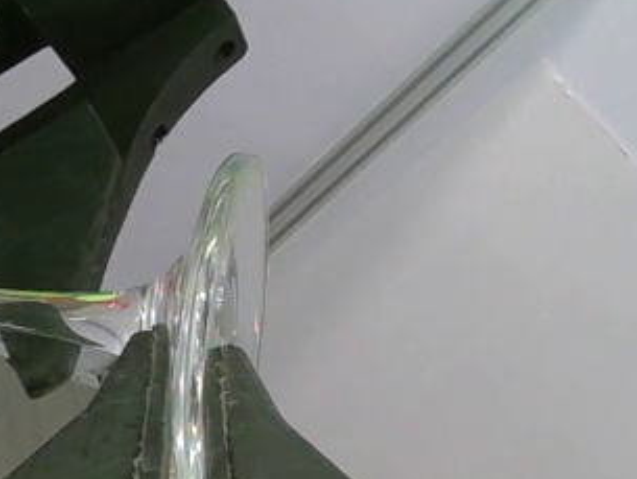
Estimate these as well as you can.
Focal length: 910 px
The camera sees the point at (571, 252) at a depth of 32.7 inches.
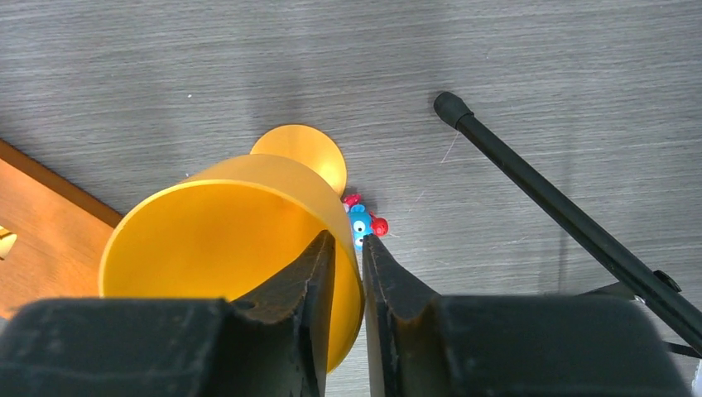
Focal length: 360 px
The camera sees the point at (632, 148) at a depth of 10.7 inches.
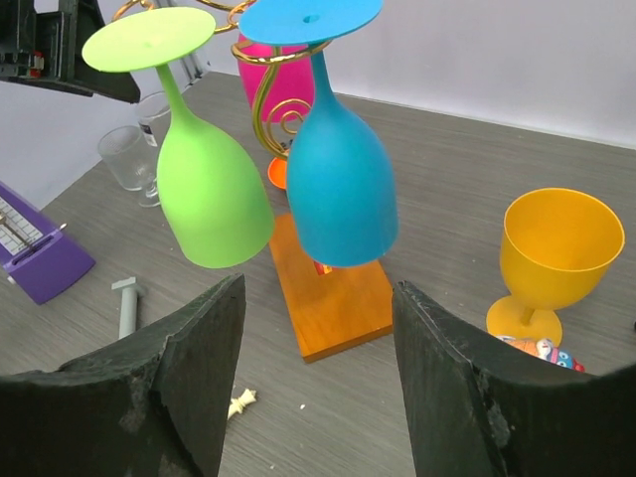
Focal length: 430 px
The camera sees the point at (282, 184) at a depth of 24.5 inches.
